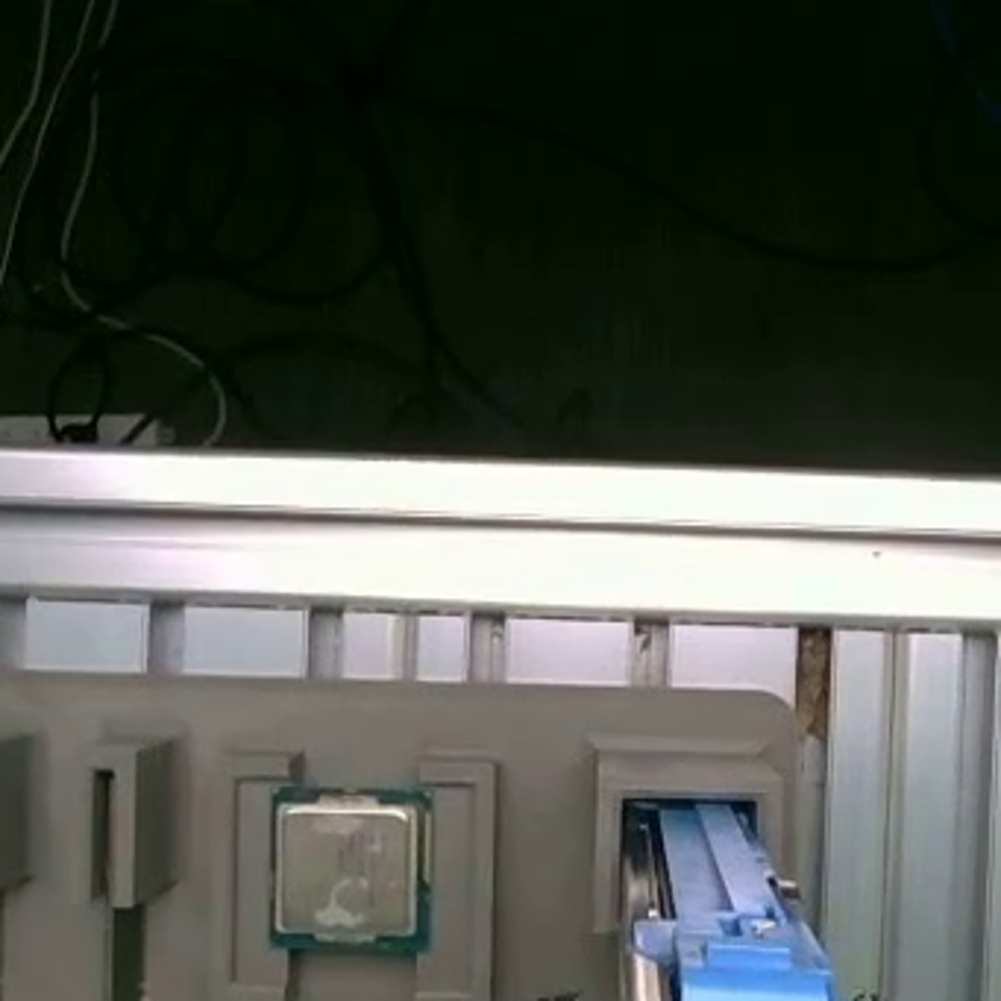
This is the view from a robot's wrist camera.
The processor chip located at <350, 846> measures 0.03 meters across.
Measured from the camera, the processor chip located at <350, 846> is 0.26 meters away.
